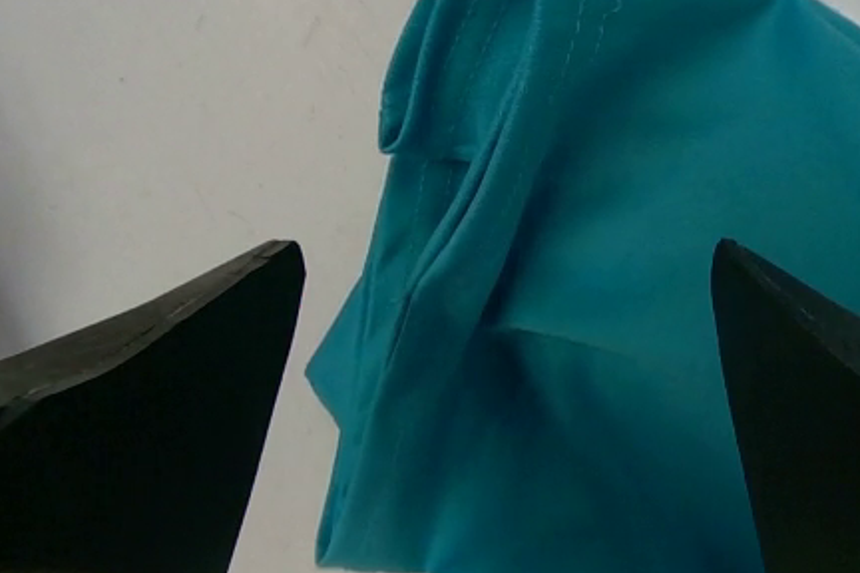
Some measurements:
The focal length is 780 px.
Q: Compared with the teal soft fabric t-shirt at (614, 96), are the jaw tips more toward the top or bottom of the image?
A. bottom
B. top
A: A.
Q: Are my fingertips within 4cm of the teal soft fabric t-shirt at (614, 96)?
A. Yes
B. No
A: B.
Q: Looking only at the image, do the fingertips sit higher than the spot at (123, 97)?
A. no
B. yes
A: A.
